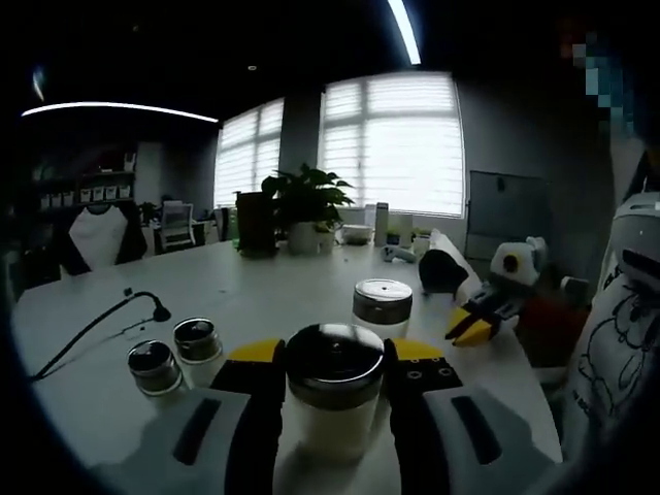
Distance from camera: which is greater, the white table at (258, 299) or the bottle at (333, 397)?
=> The white table
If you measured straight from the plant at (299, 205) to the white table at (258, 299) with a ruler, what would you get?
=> Approximately 0.501 meters
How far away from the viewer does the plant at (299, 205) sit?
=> Approximately 0.854 meters
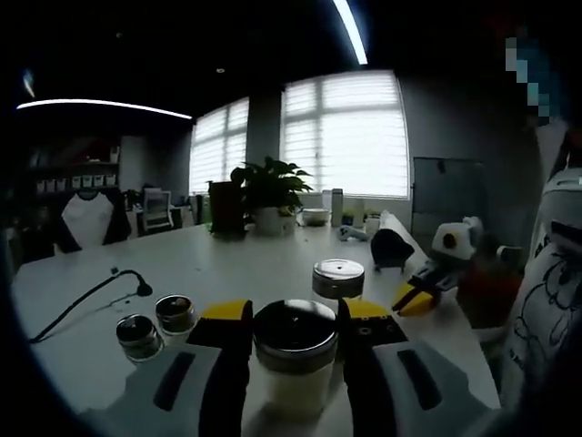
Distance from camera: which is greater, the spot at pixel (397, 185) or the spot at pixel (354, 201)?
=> The spot at pixel (397, 185)
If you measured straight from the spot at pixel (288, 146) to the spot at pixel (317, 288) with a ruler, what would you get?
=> Approximately 2.714 meters
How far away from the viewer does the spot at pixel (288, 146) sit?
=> Approximately 2.664 meters
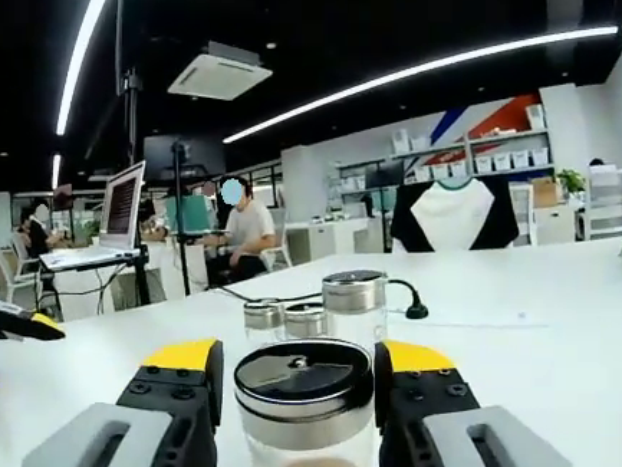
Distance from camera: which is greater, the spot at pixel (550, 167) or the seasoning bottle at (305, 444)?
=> The spot at pixel (550, 167)
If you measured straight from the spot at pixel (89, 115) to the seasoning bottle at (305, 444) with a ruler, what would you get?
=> Approximately 4.955 meters
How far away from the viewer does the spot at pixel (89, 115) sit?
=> Approximately 3.347 meters
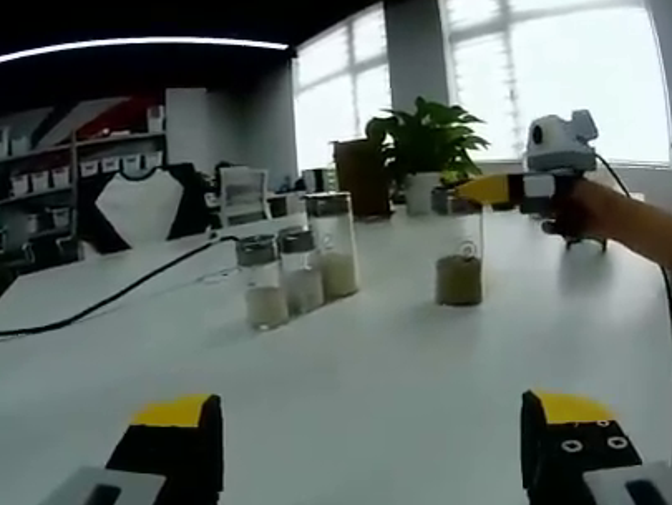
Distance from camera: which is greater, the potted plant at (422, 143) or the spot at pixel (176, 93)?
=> The spot at pixel (176, 93)
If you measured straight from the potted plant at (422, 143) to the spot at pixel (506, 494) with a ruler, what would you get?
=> Approximately 0.994 meters
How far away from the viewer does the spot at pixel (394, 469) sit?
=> Approximately 0.155 meters
